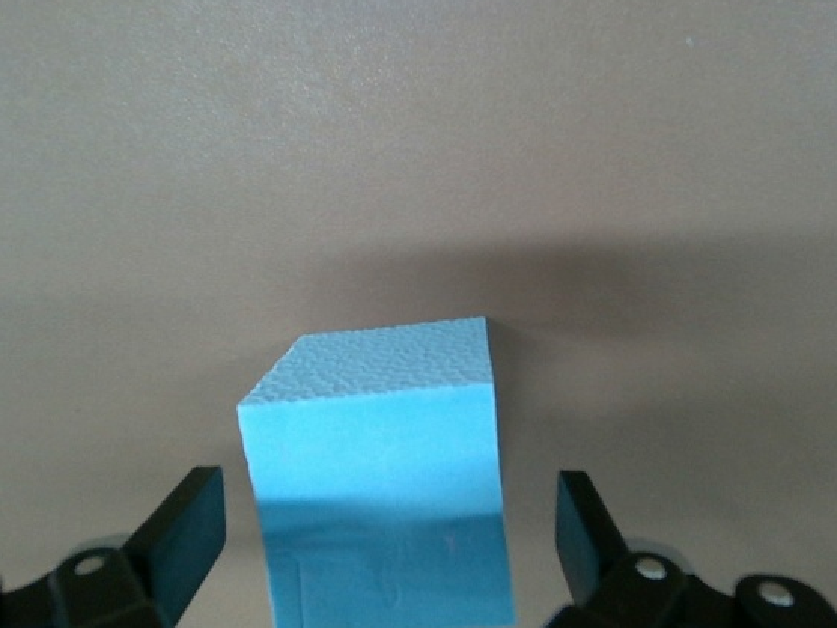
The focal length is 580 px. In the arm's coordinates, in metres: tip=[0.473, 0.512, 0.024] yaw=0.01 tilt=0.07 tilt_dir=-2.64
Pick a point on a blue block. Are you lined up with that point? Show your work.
Blue block: at (378, 512)
Going straight down, the gripper lands at: (396, 484)
Error right in the image ~ 0.001 m
Error up in the image ~ 0.012 m, ignoring height (the point only appears below the landing spot because of the viewpoint)
Image right, in the arm's axes = (cos(yaw), sin(yaw)) = (cos(0.01), sin(0.01)) = (1.000, 0.010)
Image up, in the arm's axes = (-sin(yaw), cos(yaw)) = (-0.010, 1.000)
Move = error right * image right + error up * image up = 0.001 * (1.000, 0.010) + 0.012 * (-0.010, 1.000) = (0.001, 0.012) m
Target = tip + move = (0.473, 0.512) + (0.001, 0.012) = (0.474, 0.524) m
Distance to move = sqrt(0.001**2 + 0.012**2) = 0.012 m
Lined up (within 0.02 m)? 0.012 < 0.02, so yes
